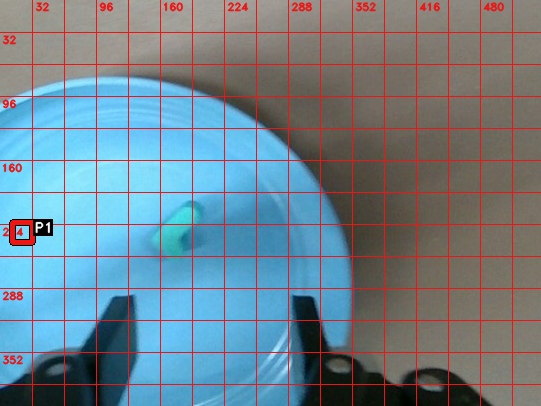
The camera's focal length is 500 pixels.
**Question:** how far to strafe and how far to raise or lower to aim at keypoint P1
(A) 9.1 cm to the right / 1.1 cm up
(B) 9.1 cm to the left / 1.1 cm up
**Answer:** B

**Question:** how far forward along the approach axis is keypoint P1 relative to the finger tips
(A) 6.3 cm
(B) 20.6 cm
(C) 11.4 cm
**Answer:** A

